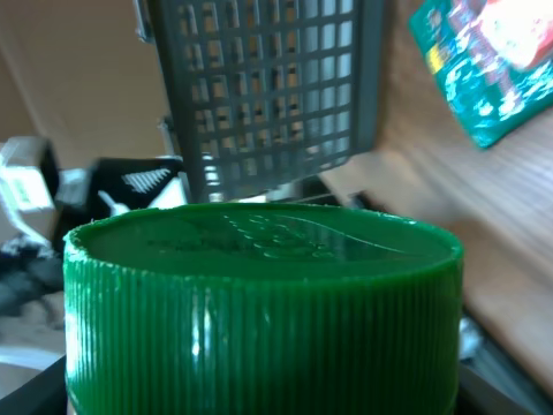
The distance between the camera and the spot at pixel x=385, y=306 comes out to 5 centimeters.
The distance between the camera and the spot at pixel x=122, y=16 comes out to 77 centimeters.
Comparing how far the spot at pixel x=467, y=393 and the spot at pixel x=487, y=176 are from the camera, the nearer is the spot at pixel x=467, y=393.
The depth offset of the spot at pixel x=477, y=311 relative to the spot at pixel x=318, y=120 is -9 centimeters.
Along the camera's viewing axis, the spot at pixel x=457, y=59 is 31 centimeters out.
